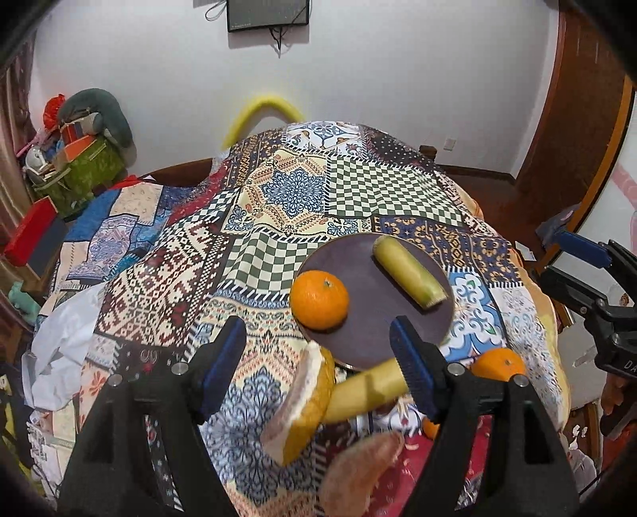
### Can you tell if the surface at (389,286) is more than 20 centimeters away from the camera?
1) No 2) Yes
2) Yes

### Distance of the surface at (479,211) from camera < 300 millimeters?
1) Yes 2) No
2) No

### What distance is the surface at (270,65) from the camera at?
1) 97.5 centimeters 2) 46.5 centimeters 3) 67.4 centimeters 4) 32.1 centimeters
1) 97.5 centimeters

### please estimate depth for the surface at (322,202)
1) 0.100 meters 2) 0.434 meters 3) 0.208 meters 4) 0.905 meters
2) 0.434 meters

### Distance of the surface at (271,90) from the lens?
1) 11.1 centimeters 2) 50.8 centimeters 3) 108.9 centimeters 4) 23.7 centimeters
3) 108.9 centimeters

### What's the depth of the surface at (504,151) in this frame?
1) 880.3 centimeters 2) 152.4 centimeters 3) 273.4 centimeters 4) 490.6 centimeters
2) 152.4 centimeters

